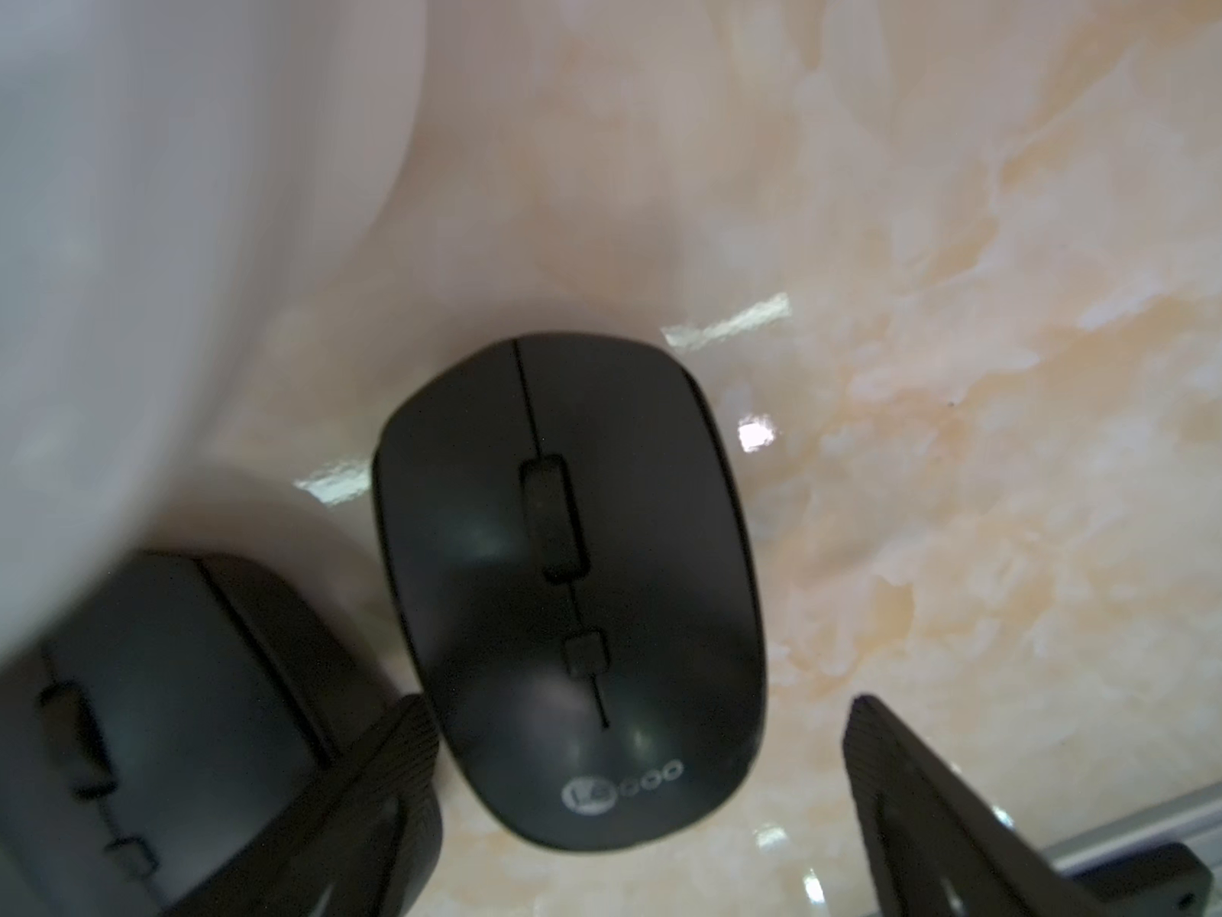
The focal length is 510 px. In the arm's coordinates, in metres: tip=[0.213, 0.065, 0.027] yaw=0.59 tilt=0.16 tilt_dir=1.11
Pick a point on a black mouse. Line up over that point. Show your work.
Black mouse: pixel (567, 589)
Going straight down, the gripper lands at: (646, 736)
Gap right in the image ≈ -0.013 m
Gap up in the image ≈ 0.035 m
Image right, in the arm's axes = (cos(yaw), sin(yaw)) = (cos(0.59), sin(0.59)) = (0.831, 0.556)
Image up, in the arm's axes = (-sin(yaw), cos(yaw)) = (-0.556, 0.831)
Move = gap right * image right + gap up * image up = -0.013 * (0.831, 0.556) + 0.035 * (-0.556, 0.831) = (-0.030, 0.022) m
Target = tip + move = (0.213, 0.065) + (-0.030, 0.022) = (0.183, 0.087) m
Length of the move = sqrt((-0.030)^2 + 0.022^2) = 0.037 m
Lined up already (within 0.02 m)? 0.037 >= 0.02, so no
